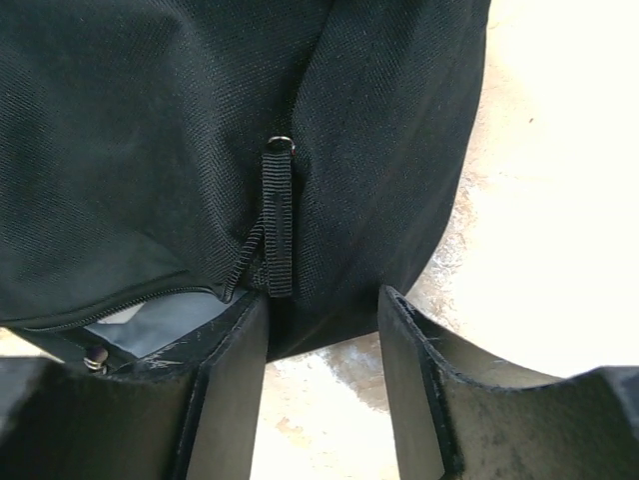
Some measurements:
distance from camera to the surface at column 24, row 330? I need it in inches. 7.1 in.
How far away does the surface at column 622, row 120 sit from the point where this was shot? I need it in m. 0.192 m.
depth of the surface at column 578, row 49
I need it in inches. 8.0 in.
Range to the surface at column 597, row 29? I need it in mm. 202 mm.
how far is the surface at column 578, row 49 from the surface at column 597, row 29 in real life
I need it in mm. 14 mm.
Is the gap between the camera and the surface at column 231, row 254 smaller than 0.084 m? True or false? False.
